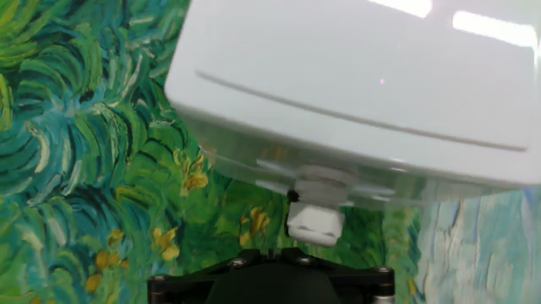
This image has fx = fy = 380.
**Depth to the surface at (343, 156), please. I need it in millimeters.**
178mm

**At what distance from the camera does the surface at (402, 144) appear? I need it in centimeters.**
17.4cm

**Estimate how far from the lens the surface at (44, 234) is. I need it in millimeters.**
356mm

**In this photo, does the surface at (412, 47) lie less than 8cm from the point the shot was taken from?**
No

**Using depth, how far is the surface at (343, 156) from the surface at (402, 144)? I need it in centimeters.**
2.7cm

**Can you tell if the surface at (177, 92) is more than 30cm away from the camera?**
No

